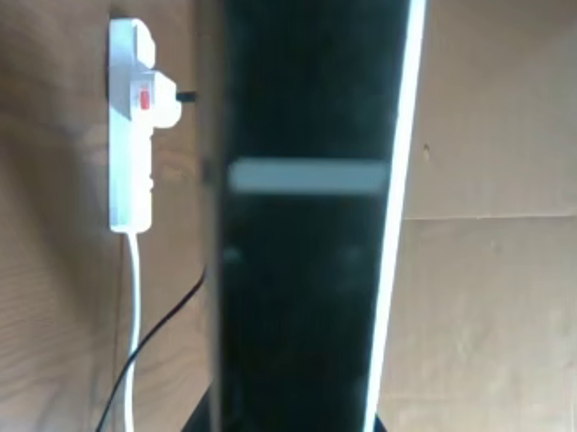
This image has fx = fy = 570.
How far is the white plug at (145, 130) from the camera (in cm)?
56.4
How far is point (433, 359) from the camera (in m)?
0.932
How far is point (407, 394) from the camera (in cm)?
93.5
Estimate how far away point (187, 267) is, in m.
0.840
